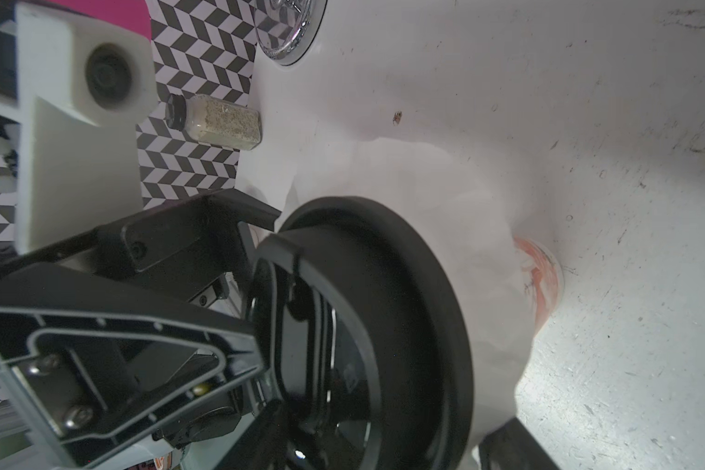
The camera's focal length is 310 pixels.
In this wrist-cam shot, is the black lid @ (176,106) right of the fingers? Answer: nope
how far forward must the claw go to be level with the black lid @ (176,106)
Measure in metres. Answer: Close to 0.364 m.
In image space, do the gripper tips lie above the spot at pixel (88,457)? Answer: Yep.
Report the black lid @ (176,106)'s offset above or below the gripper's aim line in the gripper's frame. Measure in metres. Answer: It's 0.046 m up.
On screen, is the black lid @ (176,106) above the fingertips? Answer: Yep.
